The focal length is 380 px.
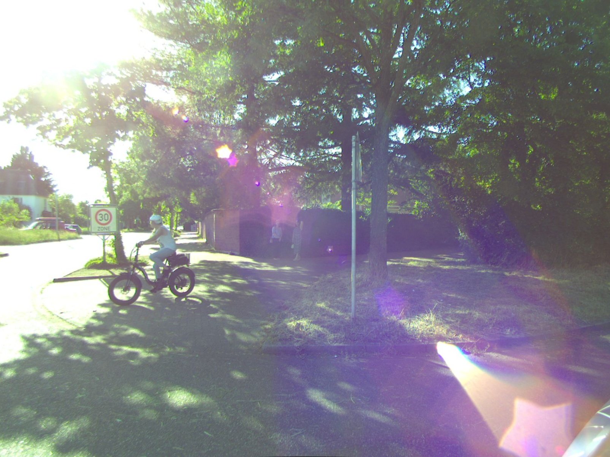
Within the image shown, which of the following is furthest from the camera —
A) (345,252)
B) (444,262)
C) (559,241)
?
(345,252)

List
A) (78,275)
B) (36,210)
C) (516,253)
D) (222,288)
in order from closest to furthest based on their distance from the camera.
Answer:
(222,288)
(78,275)
(516,253)
(36,210)

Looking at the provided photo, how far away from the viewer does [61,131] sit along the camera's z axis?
39.4 feet

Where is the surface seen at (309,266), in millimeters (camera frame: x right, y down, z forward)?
(144, 1204, 12501)

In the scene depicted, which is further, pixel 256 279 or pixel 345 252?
pixel 345 252

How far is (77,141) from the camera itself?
12718 millimetres

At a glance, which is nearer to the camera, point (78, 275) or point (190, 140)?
point (78, 275)

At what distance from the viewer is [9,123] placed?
1097cm

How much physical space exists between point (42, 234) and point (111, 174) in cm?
2357

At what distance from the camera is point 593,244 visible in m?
11.3

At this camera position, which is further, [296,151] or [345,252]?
[345,252]

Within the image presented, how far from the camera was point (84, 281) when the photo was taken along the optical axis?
32.7 ft

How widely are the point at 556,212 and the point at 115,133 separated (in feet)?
44.3

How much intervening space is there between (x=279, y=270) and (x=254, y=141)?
4389 millimetres

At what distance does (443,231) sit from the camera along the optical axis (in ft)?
76.5

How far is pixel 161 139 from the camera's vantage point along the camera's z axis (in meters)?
13.8

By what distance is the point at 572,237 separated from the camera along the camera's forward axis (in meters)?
11.7

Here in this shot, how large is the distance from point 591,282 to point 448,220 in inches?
611

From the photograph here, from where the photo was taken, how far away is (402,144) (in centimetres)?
1500

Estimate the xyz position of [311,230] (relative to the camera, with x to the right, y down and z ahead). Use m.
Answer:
(0.30, 0.11, 17.99)

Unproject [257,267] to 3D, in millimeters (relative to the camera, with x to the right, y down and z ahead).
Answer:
(-1548, 1229, 12331)

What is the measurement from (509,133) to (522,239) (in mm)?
3335

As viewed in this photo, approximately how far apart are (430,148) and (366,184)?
2234 cm
